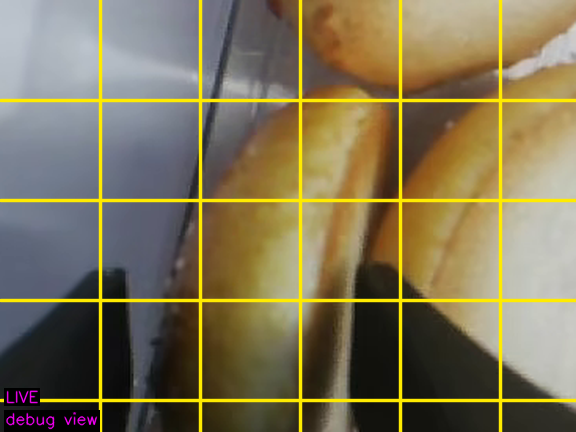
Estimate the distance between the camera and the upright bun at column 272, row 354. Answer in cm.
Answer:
Close to 10.4 cm.
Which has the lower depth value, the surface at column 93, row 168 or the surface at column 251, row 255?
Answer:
Going with the surface at column 251, row 255.
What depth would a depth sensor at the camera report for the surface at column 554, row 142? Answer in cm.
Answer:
Its depth is about 13.9 cm.
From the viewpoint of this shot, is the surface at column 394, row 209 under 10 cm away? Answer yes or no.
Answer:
no
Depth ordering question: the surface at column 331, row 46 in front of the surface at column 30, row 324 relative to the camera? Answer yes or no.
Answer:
yes
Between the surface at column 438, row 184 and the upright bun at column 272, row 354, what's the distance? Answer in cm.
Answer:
Roughly 4.8 cm in a straight line.
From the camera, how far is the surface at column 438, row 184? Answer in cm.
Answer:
13.5 cm or so.
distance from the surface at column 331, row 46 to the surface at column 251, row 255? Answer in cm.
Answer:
Straight line: 4.5 cm.
